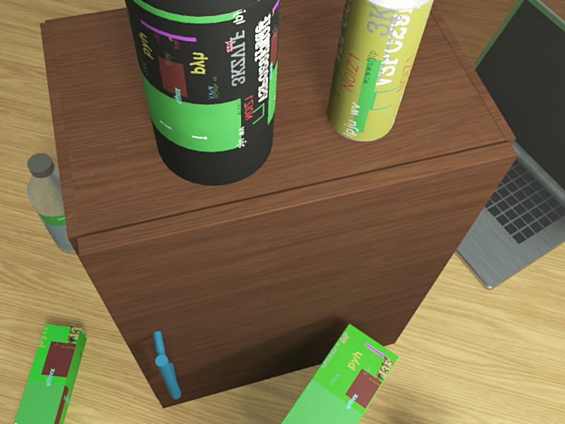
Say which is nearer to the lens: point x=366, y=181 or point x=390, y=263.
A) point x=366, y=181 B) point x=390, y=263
A) point x=366, y=181
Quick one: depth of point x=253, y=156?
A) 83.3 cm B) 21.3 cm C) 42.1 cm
C) 42.1 cm
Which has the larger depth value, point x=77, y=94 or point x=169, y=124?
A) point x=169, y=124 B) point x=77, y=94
B) point x=77, y=94
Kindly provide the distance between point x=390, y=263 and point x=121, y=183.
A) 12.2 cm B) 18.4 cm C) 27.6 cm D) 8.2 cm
C) 27.6 cm
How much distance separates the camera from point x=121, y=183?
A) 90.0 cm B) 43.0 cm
B) 43.0 cm
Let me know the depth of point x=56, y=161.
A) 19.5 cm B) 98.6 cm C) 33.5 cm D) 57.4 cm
B) 98.6 cm
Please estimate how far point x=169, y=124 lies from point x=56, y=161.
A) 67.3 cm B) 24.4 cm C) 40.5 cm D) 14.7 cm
A) 67.3 cm
